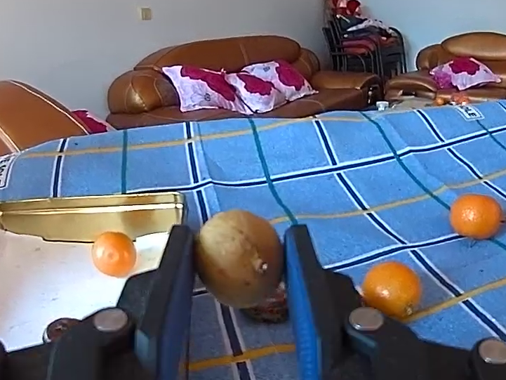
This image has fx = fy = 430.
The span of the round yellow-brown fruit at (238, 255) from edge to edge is 2.6 centimeters.
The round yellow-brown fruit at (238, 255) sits 10.7 centimeters from the camera.
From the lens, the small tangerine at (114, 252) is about 29.9 centimeters away.
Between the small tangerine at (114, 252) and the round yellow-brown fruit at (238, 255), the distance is 22.0 centimeters.
